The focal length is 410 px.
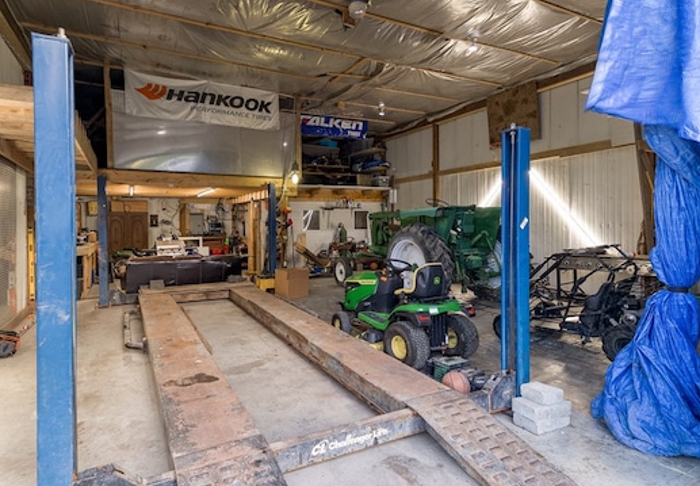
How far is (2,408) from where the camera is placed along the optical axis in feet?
10.4

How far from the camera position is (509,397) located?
10.7 feet

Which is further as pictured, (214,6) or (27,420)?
(214,6)

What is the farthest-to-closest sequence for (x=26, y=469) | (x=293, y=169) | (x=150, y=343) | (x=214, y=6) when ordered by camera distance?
(x=293, y=169)
(x=214, y=6)
(x=150, y=343)
(x=26, y=469)

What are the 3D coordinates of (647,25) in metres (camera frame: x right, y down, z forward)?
(1.70, -1.25, 2.40)

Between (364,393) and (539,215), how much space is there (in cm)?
733

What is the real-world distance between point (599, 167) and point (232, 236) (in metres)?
9.83

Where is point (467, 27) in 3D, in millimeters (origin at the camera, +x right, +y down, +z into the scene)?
(1842, -3400, 6424)

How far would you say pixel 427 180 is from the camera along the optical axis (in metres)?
12.3

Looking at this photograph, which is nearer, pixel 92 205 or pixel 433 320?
pixel 433 320

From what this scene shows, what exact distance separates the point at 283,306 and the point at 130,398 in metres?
2.67

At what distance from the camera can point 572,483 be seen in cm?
231

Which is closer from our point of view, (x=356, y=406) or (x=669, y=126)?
(x=669, y=126)

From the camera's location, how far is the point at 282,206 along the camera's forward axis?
9.81m

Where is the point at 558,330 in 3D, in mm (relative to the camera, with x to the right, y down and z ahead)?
(2566, 1081, 5248)

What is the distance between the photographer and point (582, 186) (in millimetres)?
8344

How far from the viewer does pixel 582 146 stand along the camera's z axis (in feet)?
27.1

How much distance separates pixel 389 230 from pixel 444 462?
7.64m

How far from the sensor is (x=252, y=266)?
939cm

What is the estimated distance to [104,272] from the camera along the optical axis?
678 centimetres

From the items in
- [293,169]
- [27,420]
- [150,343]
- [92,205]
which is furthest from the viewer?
[92,205]

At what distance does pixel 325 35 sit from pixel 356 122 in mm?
5656

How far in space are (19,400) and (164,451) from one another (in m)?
1.69
